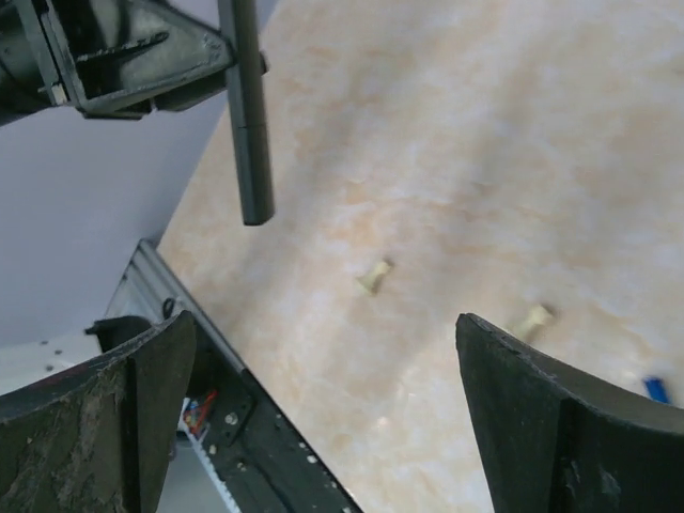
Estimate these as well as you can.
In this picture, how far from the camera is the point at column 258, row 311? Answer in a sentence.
The point at column 258, row 311 sits 564 mm from the camera.

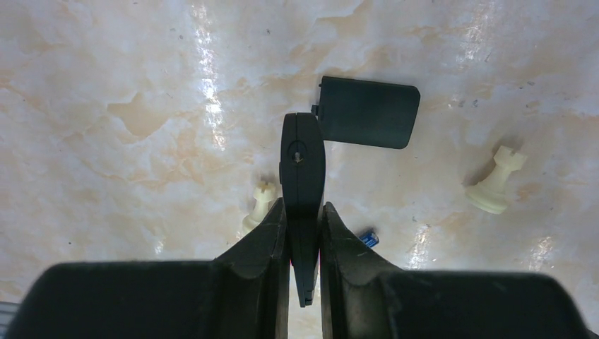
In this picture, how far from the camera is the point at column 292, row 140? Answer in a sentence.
The point at column 292, row 140 sits 98 mm from the camera.

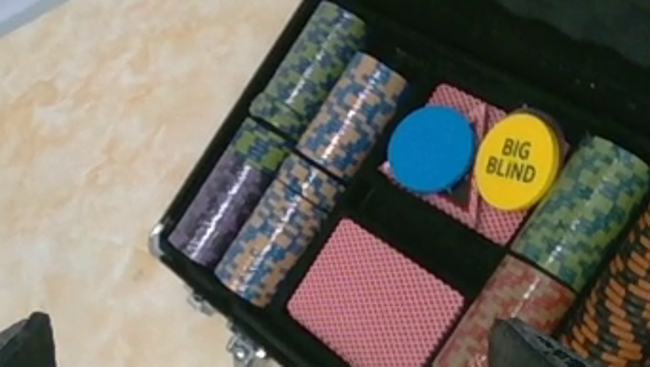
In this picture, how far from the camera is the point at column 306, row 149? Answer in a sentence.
The point at column 306, row 149 sits 474 mm from the camera.

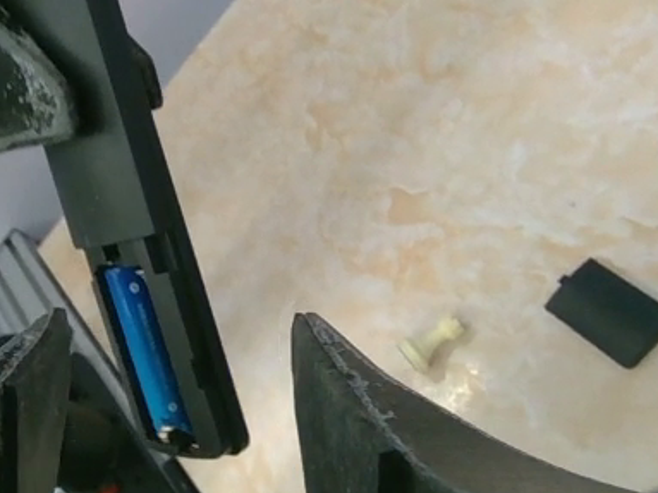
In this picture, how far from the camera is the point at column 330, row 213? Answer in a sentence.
The point at column 330, row 213 sits 561 mm from the camera.

